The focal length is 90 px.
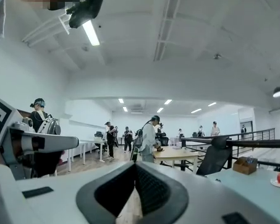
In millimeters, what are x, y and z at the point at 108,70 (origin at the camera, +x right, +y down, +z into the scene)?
(-983, -1346, 2769)

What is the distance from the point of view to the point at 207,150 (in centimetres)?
127.9

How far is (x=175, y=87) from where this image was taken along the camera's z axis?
2738 mm

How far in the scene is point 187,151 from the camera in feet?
6.090

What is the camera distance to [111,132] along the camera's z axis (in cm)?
363.5

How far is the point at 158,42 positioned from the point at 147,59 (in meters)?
0.764

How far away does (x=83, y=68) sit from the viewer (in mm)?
2777

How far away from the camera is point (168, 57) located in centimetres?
285.2

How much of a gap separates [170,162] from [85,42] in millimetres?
4497

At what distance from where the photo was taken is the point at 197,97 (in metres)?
2.731

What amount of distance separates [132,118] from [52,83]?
173.68 inches

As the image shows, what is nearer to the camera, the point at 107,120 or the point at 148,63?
the point at 148,63

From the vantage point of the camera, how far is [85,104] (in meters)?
3.994

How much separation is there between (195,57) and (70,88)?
4423 millimetres

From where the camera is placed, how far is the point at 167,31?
5.930 feet

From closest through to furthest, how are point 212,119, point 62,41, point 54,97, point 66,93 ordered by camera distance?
point 62,41 → point 54,97 → point 66,93 → point 212,119

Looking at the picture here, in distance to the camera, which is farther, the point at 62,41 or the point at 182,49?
the point at 182,49

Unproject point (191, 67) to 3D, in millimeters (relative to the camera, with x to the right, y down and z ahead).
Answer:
(1781, -1518, 2819)

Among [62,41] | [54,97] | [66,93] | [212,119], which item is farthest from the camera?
[212,119]

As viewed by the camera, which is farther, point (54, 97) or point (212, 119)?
point (212, 119)

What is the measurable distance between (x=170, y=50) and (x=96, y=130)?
5.199 metres

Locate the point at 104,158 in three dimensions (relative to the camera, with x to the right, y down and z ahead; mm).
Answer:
(-1560, 2015, 3655)

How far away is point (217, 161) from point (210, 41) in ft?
10.281
